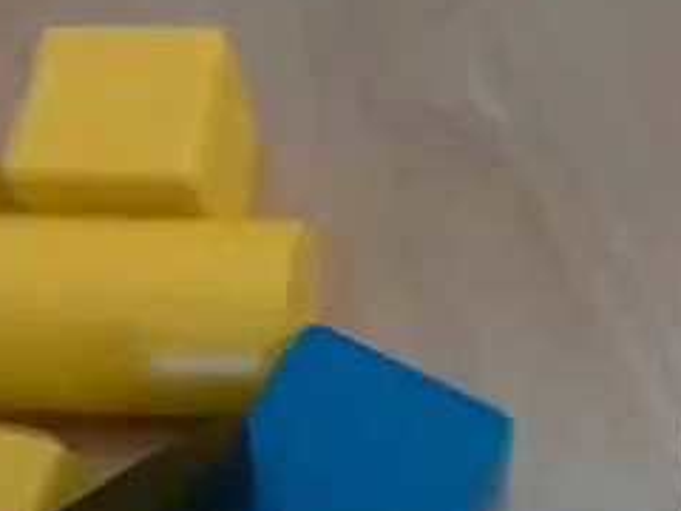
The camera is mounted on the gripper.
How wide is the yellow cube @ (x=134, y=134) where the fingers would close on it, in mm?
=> ~38 mm
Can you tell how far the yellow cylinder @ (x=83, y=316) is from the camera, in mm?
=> ~130 mm
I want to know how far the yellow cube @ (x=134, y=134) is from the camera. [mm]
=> ~138 mm
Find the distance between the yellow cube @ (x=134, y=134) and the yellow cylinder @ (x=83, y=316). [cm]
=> ~2.9 cm
